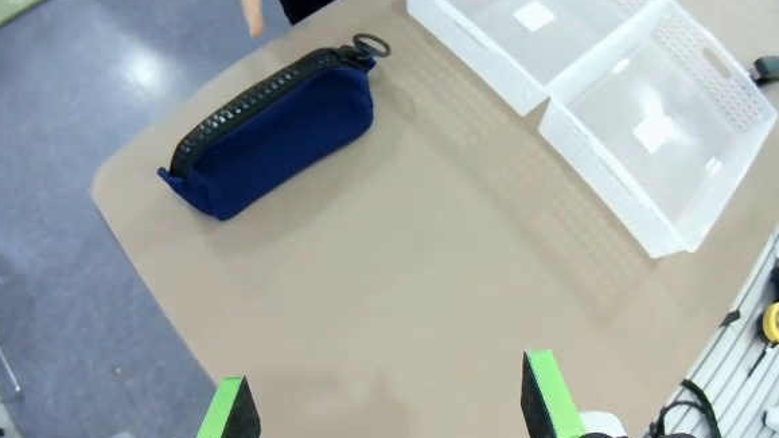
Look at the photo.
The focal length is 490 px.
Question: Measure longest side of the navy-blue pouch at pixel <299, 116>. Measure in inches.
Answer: 8.3

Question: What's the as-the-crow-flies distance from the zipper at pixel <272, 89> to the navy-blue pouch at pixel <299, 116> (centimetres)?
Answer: 4.4

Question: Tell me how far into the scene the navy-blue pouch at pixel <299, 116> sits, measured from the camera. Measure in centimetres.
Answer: 44.4

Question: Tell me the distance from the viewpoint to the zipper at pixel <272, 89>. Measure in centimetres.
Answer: 40.8

